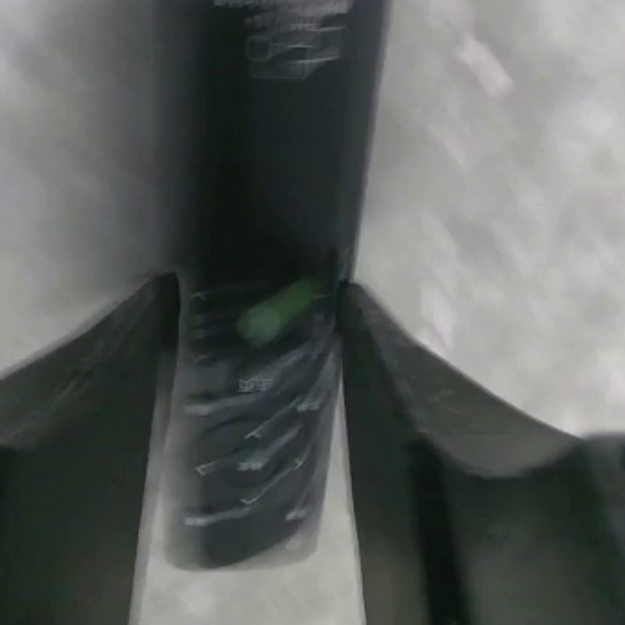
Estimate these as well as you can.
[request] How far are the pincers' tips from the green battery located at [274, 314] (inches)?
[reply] 0.4in
